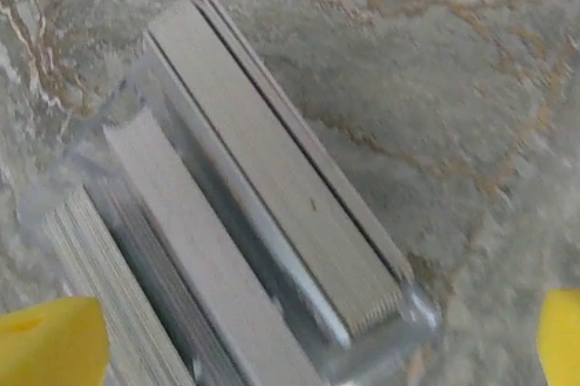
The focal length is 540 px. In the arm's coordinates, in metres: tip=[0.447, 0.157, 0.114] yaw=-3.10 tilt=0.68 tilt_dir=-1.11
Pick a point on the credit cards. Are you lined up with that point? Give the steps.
Credit cards: at (267, 198)
Going straight down, the gripper lands at: (347, 302)
Offset right in the picture ≈ -0.017 m
Offset up in the picture ≈ 0.021 m
Picture right, in the arm's axes = (cos(yaw), sin(yaw)) = (cos(-3.10), sin(-3.10)) = (-0.999, -0.042)
Picture up, in the arm's axes = (-sin(yaw), cos(yaw)) = (0.042, -0.999)
Move = offset right × picture right + offset up × picture up = -0.017 × (-0.999, -0.042) + 0.021 × (0.042, -0.999) = (0.018, -0.020) m
New position = tip + move = (0.447, 0.157) + (0.018, -0.020) = (0.465, 0.137) m
Length of the move = √(0.018² + (-0.020)²) = 0.027 m
Lined up (within 0.02 m)? 0.027 ≥ 0.02, so no
